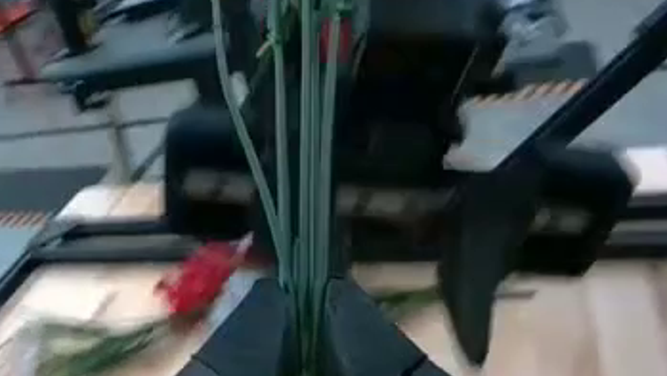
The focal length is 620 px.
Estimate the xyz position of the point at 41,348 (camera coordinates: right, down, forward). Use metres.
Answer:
(-0.287, 0.158, 0.568)

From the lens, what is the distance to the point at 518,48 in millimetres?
820

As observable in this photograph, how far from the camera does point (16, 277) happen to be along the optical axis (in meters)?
0.72

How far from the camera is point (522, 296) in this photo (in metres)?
0.56

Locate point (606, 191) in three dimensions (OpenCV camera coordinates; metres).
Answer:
(0.104, 0.002, 0.258)

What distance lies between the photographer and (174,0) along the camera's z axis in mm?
1085

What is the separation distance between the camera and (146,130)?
3.30 meters

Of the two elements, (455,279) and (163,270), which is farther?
(163,270)

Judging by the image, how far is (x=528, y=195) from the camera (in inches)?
9.90

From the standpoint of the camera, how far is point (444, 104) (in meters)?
0.26

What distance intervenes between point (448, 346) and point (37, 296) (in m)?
0.47

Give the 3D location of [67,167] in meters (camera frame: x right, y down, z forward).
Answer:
(-1.390, -0.111, 3.070)

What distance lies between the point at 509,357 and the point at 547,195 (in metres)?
0.27

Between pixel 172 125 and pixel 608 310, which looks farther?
pixel 608 310

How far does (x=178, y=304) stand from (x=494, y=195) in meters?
0.41

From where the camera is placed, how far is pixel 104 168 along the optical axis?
9.720ft

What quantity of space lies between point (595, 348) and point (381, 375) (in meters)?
0.47

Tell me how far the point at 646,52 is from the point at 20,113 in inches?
163.43

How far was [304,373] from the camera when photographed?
0.09m

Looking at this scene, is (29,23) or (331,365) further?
(29,23)

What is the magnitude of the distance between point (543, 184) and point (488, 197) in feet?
0.09

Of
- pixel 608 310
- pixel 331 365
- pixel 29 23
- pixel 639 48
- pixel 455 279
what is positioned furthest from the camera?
pixel 29 23

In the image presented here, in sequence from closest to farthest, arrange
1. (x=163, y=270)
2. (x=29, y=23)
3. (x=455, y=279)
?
(x=455, y=279)
(x=163, y=270)
(x=29, y=23)
